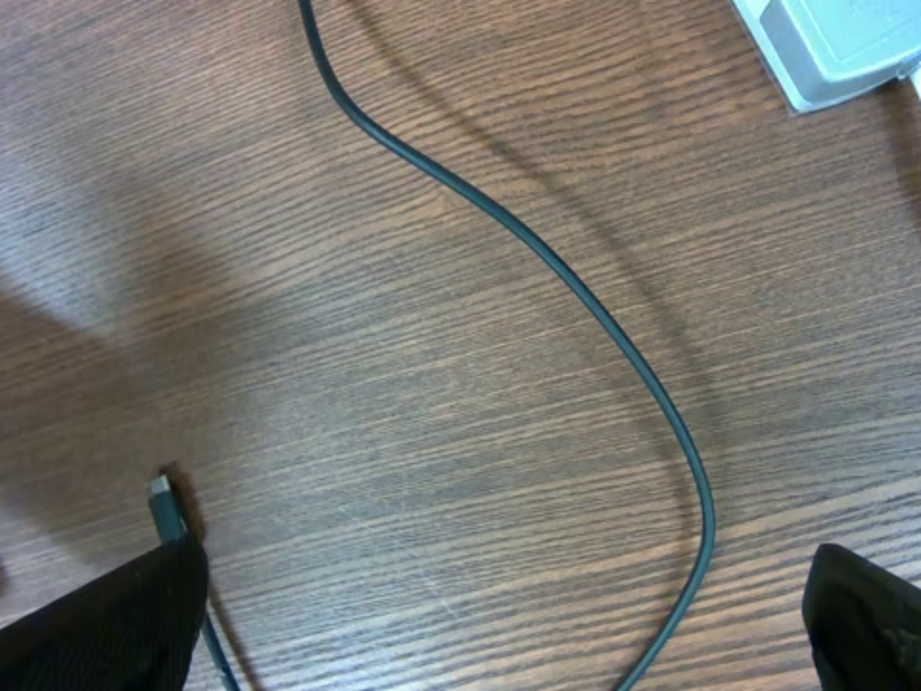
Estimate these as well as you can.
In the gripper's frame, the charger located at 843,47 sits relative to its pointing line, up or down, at 0.075 metres up.
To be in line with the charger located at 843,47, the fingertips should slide 0.090 metres to the right.
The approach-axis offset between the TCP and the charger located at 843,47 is 0.112 metres.
